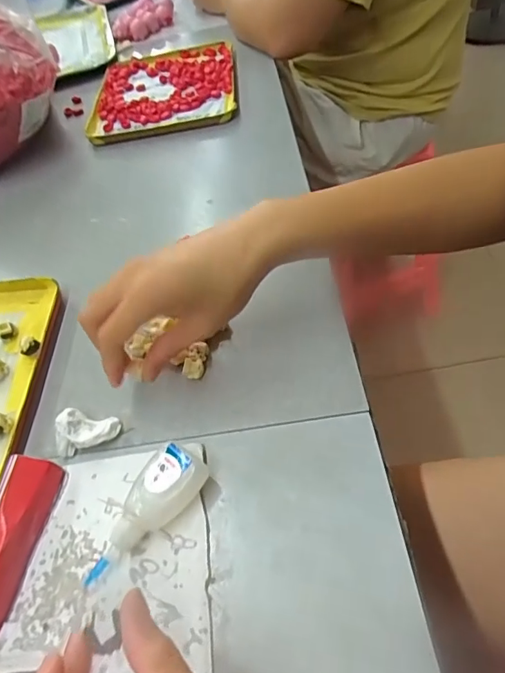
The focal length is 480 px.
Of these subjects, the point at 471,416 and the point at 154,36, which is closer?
the point at 154,36

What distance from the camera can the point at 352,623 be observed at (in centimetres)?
25.2

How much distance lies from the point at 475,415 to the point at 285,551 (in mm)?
1074

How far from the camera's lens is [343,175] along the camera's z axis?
0.91m

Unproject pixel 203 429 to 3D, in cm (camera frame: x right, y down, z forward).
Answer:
(-3.4, 6.5, 33.4)

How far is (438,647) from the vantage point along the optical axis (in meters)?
0.40

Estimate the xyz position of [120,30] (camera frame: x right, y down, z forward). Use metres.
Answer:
(-0.223, -0.519, 0.810)

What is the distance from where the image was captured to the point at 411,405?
120.6 cm

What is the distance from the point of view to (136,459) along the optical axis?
0.33m

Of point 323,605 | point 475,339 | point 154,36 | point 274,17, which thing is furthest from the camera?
point 475,339

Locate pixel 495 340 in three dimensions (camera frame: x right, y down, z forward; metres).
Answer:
(0.600, 0.010, 1.179)

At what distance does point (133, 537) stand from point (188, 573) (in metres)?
0.04

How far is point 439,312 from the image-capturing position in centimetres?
117.3

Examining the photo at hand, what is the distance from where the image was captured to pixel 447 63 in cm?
83.9

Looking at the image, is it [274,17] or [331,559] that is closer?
[331,559]

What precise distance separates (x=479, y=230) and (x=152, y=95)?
523mm

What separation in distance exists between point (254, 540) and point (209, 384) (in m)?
0.12

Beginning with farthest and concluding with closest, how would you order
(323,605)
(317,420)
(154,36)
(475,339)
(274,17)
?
(475,339), (154,36), (274,17), (317,420), (323,605)

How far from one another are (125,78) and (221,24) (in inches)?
8.60

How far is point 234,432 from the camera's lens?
0.33 meters

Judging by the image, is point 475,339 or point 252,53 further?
point 475,339

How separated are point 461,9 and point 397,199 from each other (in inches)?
28.14

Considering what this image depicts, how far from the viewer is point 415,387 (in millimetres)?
1207
